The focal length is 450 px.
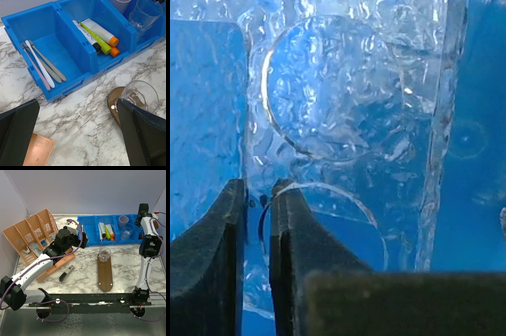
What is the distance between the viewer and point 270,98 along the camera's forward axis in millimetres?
128

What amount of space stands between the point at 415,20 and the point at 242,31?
0.157 ft

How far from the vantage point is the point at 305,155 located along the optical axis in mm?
130

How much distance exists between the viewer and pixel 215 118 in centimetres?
14.2

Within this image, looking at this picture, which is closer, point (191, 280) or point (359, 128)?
point (191, 280)

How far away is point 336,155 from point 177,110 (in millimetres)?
53

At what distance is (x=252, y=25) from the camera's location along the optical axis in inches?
4.81

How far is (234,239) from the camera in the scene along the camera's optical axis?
0.11 m

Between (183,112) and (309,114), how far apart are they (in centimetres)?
4.3

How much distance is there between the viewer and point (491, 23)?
0.556 feet

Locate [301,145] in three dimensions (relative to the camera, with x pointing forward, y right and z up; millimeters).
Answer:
(129, -11, 7)

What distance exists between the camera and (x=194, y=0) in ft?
0.40

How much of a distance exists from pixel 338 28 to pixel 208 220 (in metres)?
0.06

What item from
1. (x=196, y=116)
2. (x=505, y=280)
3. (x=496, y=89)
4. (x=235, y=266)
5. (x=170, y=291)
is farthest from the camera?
(x=496, y=89)

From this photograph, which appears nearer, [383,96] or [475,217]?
[383,96]

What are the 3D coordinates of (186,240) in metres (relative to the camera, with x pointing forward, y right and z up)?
(0.092, -0.032, -0.015)

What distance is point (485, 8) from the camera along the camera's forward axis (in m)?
0.17

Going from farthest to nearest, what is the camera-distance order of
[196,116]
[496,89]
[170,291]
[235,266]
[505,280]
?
[496,89] → [196,116] → [235,266] → [170,291] → [505,280]

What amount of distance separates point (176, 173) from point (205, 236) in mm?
60

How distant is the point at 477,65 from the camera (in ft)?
0.58

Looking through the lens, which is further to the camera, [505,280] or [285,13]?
[285,13]

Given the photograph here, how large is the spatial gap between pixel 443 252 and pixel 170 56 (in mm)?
138

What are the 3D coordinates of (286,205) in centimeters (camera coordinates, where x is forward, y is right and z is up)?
(11.9, -1.4, -1.0)
